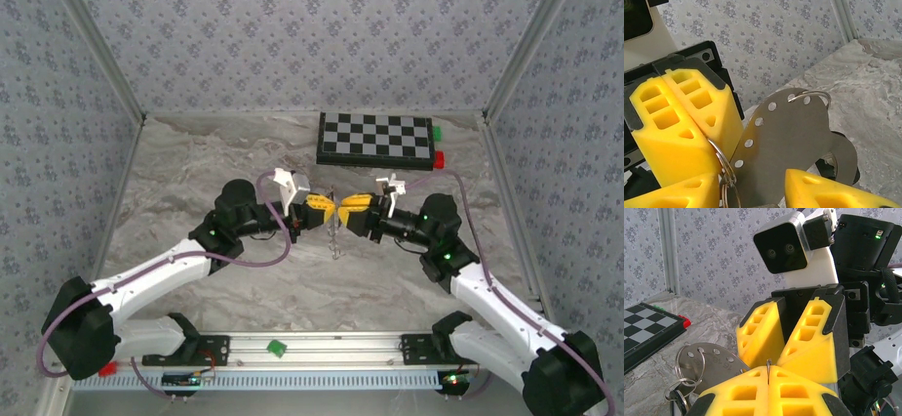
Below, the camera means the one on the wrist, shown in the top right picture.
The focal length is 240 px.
How much distance separates the camera from the surface at (816, 63) in centimetres? Round it. Format: JSON
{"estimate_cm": 88}
Give me the depth of the surface at (738, 32). In centimetres, please. Round it. Format: JSON
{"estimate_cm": 74}
Give me the range from the camera to the surface at (639, 101). In centimetres, please. Round it. Format: JSON
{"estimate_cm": 11}
Taking the surface at (832, 198) as the reference, how far behind it is the surface at (726, 148) in depth in centimetres? Round it. Format: JSON
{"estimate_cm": 3}
